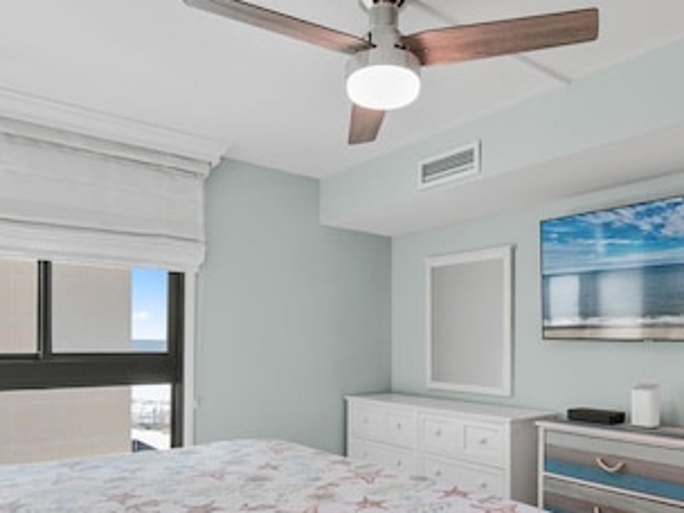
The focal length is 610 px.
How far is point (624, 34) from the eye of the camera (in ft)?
8.06

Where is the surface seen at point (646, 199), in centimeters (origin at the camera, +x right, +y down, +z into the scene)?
(159, -28, 320)

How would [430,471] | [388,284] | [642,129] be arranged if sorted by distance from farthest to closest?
[388,284], [430,471], [642,129]

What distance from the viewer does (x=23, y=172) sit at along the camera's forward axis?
10.5ft

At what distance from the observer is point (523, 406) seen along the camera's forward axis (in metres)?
3.69

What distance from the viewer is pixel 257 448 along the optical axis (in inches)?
104

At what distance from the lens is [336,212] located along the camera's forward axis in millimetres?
4224

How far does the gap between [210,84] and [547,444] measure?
242cm

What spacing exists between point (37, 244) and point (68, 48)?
104 centimetres

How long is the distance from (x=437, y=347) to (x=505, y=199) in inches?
49.2

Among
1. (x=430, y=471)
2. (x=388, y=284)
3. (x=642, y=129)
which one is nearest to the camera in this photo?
(x=642, y=129)

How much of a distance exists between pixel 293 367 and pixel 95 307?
132 cm

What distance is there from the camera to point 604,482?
2.74 meters

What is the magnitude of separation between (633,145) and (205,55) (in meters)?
1.85

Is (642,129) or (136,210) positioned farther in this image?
(136,210)

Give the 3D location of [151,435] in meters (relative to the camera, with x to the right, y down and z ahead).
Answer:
(-1.17, 1.12, 3.66)

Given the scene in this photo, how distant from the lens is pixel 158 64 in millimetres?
2786

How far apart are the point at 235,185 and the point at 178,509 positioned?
2551 mm

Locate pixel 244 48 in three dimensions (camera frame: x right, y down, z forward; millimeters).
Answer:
(-392, -815, 2623)

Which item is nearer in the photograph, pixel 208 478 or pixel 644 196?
pixel 208 478

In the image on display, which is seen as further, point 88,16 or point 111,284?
point 111,284

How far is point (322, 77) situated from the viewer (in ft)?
9.41

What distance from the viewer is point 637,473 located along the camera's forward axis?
8.58ft
